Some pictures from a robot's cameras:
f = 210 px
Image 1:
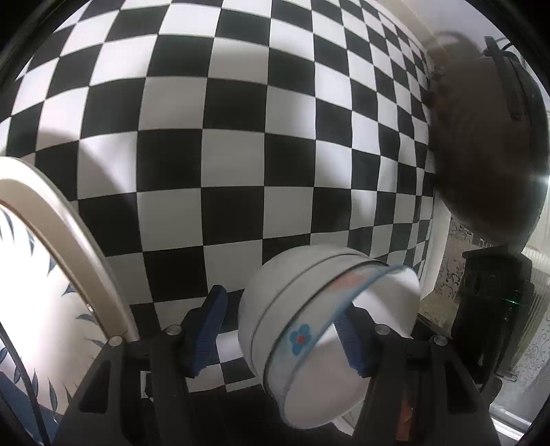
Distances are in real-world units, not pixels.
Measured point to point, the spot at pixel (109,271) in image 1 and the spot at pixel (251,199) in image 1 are 101 mm apart.
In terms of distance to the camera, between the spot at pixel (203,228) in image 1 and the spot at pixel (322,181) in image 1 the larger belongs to the spot at pixel (322,181) in image 1.
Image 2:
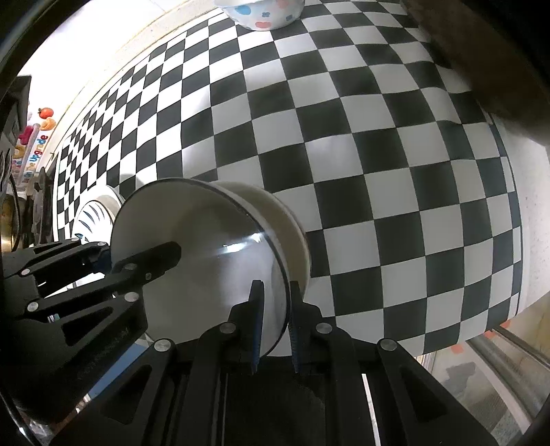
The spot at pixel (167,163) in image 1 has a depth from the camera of 113 mm.
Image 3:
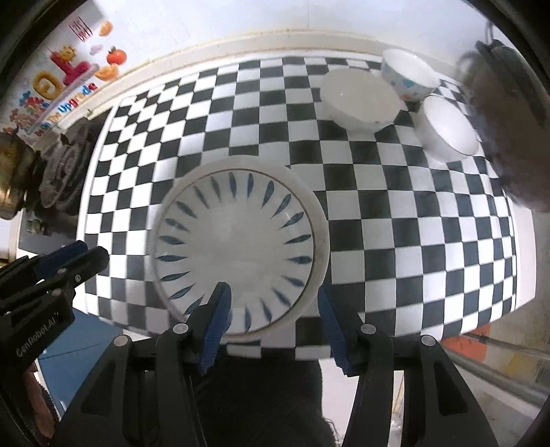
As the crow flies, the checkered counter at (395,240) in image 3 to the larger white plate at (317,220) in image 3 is 108 mm.
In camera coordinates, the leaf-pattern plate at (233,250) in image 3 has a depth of 230 mm.
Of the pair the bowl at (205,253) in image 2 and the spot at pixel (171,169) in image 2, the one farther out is the spot at pixel (171,169) in image 2.
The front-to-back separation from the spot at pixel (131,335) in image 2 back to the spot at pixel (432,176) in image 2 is 72 mm.
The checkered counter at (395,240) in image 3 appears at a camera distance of 224 mm.
